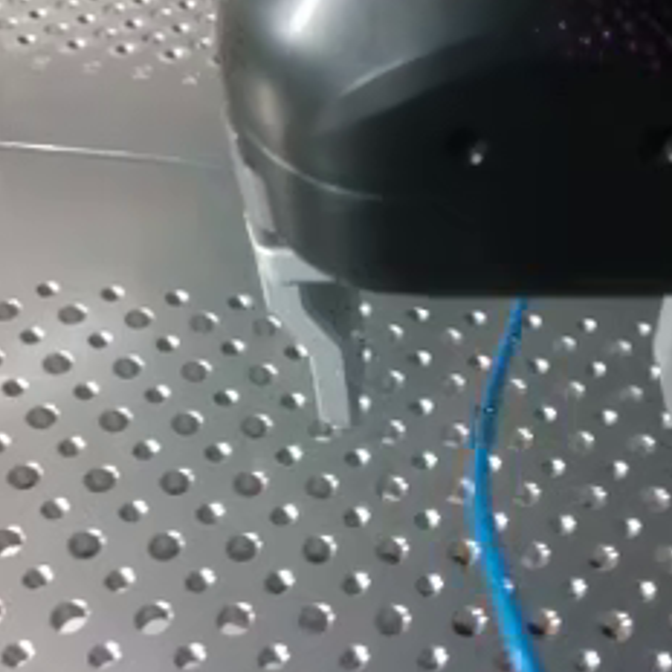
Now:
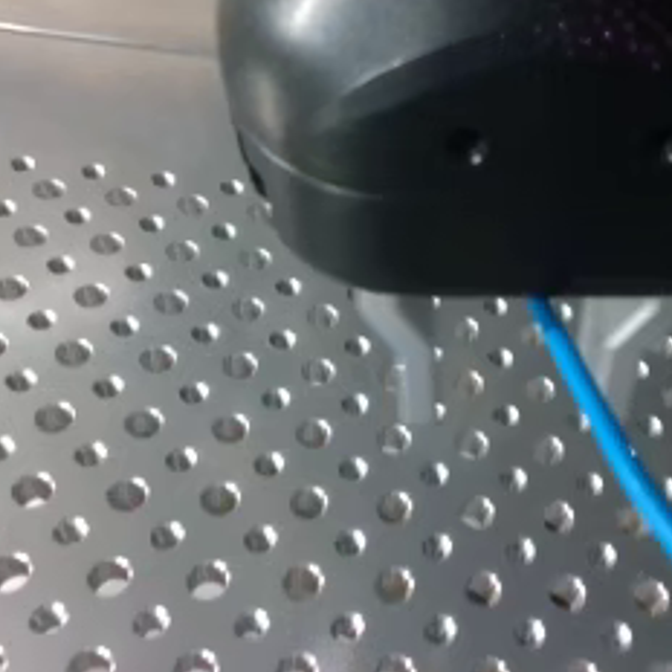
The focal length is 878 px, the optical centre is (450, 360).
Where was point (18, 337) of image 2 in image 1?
[52, 468]
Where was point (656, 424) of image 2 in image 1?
[634, 523]
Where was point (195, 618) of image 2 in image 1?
out of view
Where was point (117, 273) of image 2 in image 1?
[138, 398]
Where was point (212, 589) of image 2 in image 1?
out of view
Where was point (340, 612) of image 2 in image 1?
out of view
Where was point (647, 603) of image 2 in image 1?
out of view
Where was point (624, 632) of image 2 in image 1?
out of view
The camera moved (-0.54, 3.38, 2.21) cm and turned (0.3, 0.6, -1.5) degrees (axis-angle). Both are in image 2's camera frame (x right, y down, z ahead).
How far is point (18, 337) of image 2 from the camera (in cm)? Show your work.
In image 1: (52, 468)
Lens distortion: small
Without the rotation = (52, 468) rotated by (-0.3, -0.6, 1.5) degrees = (38, 463)
Shift in y = 463 - 337 = 126 px
Pixels from centre = 463 - 360 = 103 px
Depth = (focal length × move down - pixels from centre × move ahead) / shift = (878 × 3.38 - 103 × 2.21) / 126 = (2967.64 - 227.63) / 126 = 2740.01 / 126 = 21.7 cm
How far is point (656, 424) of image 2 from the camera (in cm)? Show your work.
In image 1: (634, 523)
Lens distortion: small
Without the rotation = (634, 523) rotated by (-0.3, -0.6, 1.5) degrees = (620, 532)
Shift in y = 532 - 424 = 108 px
Pixels from centre = 532 - 360 = 172 px
Depth = (focal length × move down - pixels from centre × move ahead) / shift = (878 × 3.38 - 172 × 2.21) / 108 = (2967.64 - 380.12) / 108 = 2587.52 / 108 = 24.0 cm
